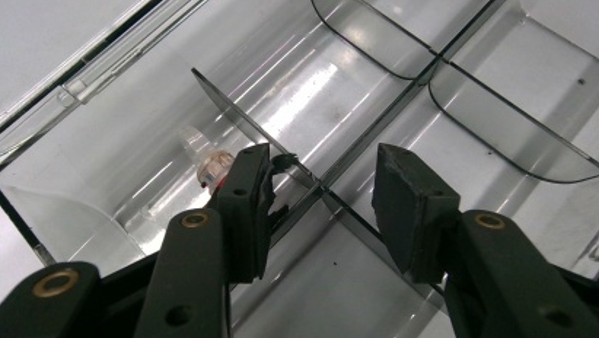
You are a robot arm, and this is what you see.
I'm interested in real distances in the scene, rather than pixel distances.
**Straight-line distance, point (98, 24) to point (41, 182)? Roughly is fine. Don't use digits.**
Eight centimetres

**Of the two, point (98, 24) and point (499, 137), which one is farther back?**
Point (98, 24)

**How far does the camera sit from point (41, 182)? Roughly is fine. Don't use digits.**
Thirteen centimetres

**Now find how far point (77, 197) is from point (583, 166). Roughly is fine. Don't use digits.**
Nineteen centimetres

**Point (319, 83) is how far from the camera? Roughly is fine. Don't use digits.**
Thirteen centimetres

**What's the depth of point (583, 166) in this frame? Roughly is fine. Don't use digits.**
Twelve centimetres

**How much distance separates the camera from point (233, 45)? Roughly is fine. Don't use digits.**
Fourteen centimetres

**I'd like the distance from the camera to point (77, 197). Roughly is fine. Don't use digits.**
Thirteen centimetres

